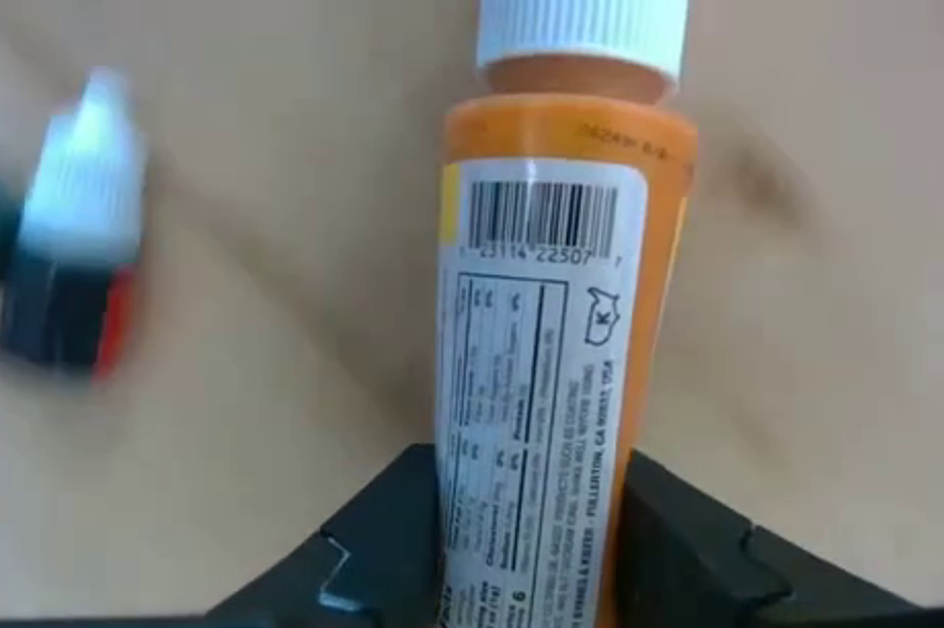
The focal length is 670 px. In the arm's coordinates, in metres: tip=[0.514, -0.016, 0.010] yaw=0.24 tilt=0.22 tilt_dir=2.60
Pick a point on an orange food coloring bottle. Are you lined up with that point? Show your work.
Orange food coloring bottle: at (538, 327)
Going straight down, the gripper lands at: (529, 485)
Error right in the image ≈ 0.002 m
Error up in the image ≈ 0.030 m
Image right, in the arm's axes = (cos(yaw), sin(yaw)) = (cos(0.24), sin(0.24)) = (0.971, 0.238)
Image up, in the arm's axes = (-sin(yaw), cos(yaw)) = (-0.238, 0.971)
Move = error right × image right + error up × image up = 0.002 × (0.971, 0.238) + 0.030 × (-0.238, 0.971) = (-0.005, 0.030) m
Goal = tip + move = (0.514, -0.016) + (-0.005, 0.030) = (0.509, 0.014) m
Length of the move = √((-0.005)² + 0.030²) = 0.030 m
Lined up (within 0.02 m)? 0.030 ≥ 0.02, so no
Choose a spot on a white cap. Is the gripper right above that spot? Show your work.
White cap: at (85, 187)
Going straight down, the gripper lands at: (529, 485)
Error right in the image ≈ -0.070 m
Error up in the image ≈ 0.047 m
Image right, in the arm's axes = (cos(yaw), sin(yaw)) = (cos(0.24), sin(0.24)) = (0.971, 0.238)
Image up, in the arm's axes = (-sin(yaw), cos(yaw)) = (-0.238, 0.971)
Move = error right × image right + error up × image up = -0.070 × (0.971, 0.238) + 0.047 × (-0.238, 0.971) = (-0.079, 0.029) m
Goal = tip + move = (0.514, -0.016) + (-0.079, 0.029) = (0.435, 0.013) m
Length of the move = √((-0.079)² + 0.029²) = 0.084 m
Lined up (within 0.02 m)? 0.084 ≥ 0.02, so no
